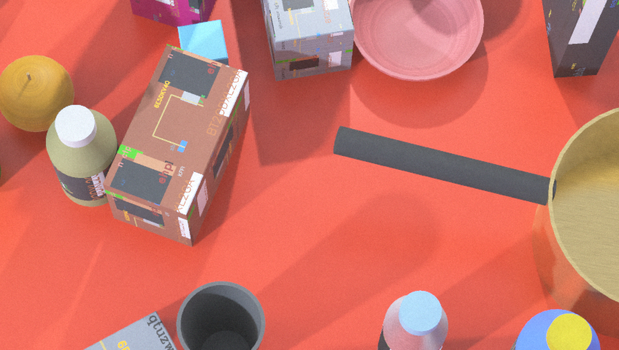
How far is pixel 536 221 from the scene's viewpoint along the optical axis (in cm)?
118.8

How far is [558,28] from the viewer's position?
1.230m

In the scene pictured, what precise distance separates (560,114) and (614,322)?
0.199m

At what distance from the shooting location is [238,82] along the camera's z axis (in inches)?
45.93

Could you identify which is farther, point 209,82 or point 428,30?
point 428,30

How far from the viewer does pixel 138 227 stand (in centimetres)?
121.0

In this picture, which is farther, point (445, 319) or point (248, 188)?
point (248, 188)

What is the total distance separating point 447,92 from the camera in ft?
4.127

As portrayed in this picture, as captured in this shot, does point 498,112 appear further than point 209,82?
Yes

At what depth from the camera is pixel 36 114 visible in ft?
3.919

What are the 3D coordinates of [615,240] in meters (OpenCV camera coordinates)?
(0.251, 0.054, 1.210)

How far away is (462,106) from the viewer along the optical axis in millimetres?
1254

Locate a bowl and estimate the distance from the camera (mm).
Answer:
(417, 35), 1272 mm

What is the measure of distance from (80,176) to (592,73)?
1.454ft

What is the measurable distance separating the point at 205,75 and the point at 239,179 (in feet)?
0.341

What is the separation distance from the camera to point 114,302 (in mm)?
1188

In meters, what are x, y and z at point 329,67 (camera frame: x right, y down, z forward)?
(0.017, -0.091, 1.251)

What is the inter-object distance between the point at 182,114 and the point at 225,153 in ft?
0.209
